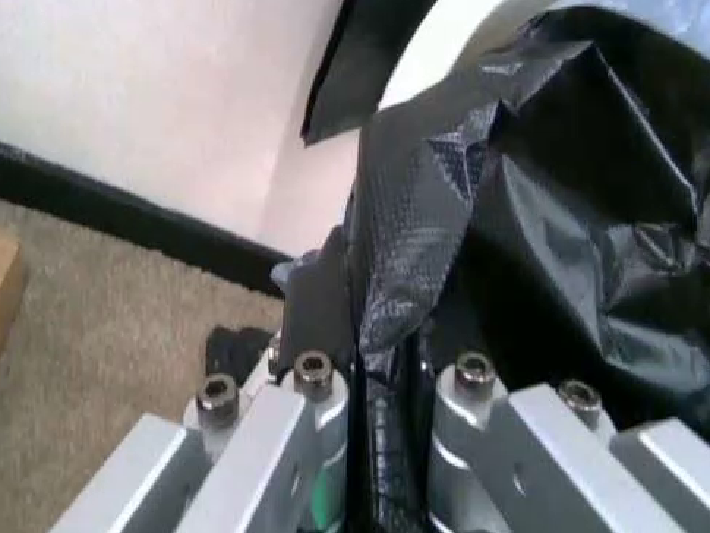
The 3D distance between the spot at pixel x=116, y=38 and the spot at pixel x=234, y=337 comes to 25cm.
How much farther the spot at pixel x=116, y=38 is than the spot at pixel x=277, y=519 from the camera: 31cm.
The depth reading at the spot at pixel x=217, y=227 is 51cm.
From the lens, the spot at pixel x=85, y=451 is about 39cm away.
